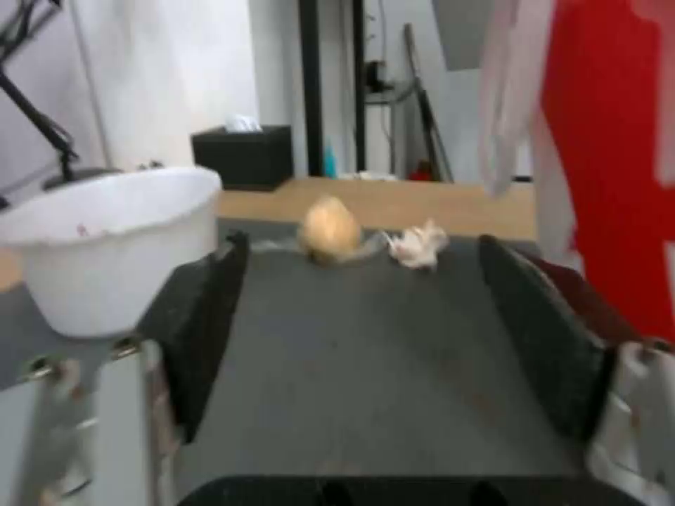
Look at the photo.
| point (x=296, y=443) camera depth | 252 millimeters |
| point (x=337, y=53) distance from viewpoint | 1387 millimeters |
| point (x=548, y=58) range from camera | 201 millimeters |
| point (x=219, y=59) distance from lens | 839 millimeters |
| depth reading for point (x=119, y=363) | 71 millimeters |
| point (x=257, y=48) distance from viewpoint | 828 millimeters |
| camera-to-point (x=108, y=54) distance | 938 millimeters |
| point (x=108, y=54) / point (x=257, y=48) distance | 452 millimeters |
